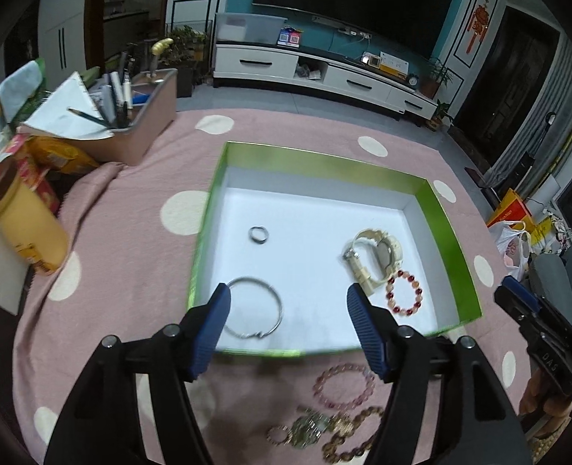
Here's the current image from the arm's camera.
> Where along the depth axis is point <320, 67>, counting from the camera, in mm?
1431
> Where along the depth axis is the box located at <450, 245>, counting from the camera, in mm?
224
> Where along the depth axis is point <363, 301>, counting from the camera, in mm?
98
> Where along the depth axis is point <273, 315>, counting from the camera, in mm?
204
> Where along the depth axis is point <462, 286>, counting from the camera, in mm?
197
> Where along the depth axis is point <196, 148>, counting from the camera, in mm?
321
> point <353, 233> vs point <298, 119>, which is further away
point <298, 119>
> how far apart the box located at <450, 245> and point <462, 286>
I need it in mm.
54
